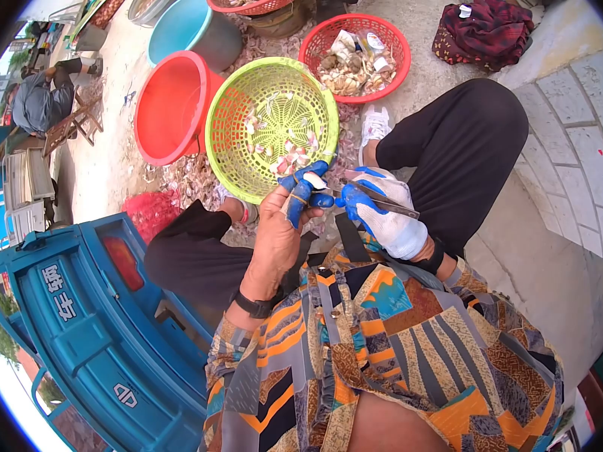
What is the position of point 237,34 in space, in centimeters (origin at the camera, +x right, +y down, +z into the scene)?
(-28.3, -81.1, 71.0)

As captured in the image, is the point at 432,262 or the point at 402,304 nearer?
the point at 402,304

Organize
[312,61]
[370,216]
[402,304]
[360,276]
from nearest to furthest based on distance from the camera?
[402,304]
[370,216]
[360,276]
[312,61]

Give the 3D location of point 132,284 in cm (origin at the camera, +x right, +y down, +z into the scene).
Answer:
(-53.7, 18.6, 57.5)

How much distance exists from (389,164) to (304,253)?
0.946 ft

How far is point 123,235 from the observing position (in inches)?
25.40

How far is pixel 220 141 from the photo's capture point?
56.7 centimetres

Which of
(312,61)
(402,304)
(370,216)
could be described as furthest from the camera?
(312,61)

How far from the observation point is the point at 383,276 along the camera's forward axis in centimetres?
27.6

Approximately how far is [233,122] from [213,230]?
1.051 ft

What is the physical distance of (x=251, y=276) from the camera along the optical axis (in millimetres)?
321

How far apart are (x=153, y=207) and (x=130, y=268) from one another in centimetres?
43.4

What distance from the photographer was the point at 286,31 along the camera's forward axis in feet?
2.215

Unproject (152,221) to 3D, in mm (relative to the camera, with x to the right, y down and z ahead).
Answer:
(-716, -21, 946)

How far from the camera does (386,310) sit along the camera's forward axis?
23.8 centimetres

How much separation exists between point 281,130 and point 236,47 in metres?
0.606

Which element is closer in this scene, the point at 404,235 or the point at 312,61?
the point at 404,235

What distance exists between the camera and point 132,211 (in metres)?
0.995

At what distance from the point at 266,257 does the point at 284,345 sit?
0.118 m

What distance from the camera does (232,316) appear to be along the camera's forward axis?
1.142 feet

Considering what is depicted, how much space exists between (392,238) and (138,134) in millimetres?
883

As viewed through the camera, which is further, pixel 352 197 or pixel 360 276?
pixel 360 276

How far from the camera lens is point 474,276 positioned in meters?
0.282
